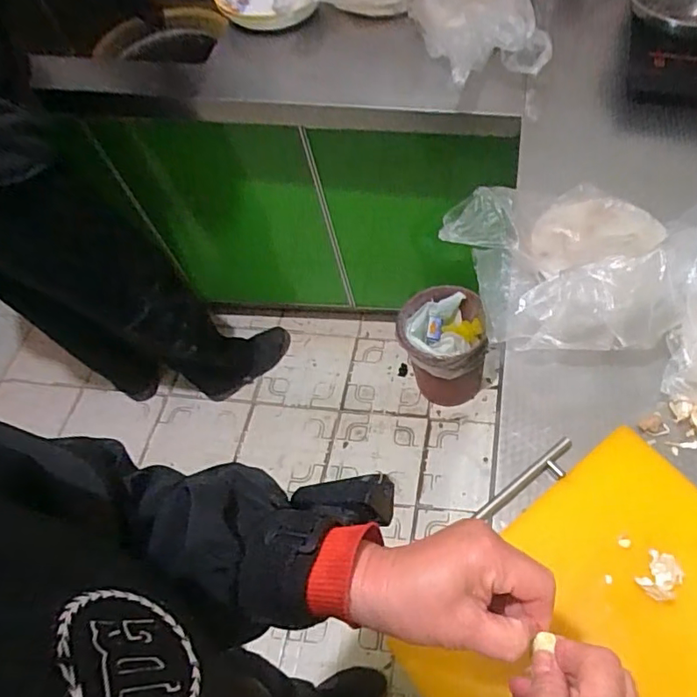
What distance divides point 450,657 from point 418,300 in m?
0.998

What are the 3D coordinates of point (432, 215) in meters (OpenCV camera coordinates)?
(0.199, -0.295, 1.227)

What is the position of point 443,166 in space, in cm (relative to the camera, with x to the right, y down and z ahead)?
(19.3, -35.1, 106.9)

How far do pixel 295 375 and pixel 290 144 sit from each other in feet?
2.071

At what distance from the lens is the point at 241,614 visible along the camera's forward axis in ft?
1.069

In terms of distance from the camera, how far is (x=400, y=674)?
110.2cm

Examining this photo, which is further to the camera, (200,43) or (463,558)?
(200,43)

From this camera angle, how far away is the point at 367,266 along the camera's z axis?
1.450 metres

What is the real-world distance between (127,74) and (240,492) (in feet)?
3.695

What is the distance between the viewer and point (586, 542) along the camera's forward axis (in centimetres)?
49.2

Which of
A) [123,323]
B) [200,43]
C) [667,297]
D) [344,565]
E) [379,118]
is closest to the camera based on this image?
[344,565]

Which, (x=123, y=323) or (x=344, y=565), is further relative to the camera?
(x=123, y=323)

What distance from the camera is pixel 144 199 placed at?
4.926 feet

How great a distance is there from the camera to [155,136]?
132.5 centimetres

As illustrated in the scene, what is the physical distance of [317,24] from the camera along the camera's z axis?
115.0 cm

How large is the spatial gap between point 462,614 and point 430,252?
1137 mm

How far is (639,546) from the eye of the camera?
47.5 cm

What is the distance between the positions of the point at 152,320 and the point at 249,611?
99.2cm

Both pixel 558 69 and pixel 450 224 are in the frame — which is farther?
pixel 558 69

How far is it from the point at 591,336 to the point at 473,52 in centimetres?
57.0

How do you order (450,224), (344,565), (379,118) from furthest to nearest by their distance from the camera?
(379,118) > (450,224) > (344,565)

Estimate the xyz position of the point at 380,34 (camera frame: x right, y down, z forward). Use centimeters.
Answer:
(7.2, -58.2, 107.1)

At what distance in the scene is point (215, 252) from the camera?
1566 mm
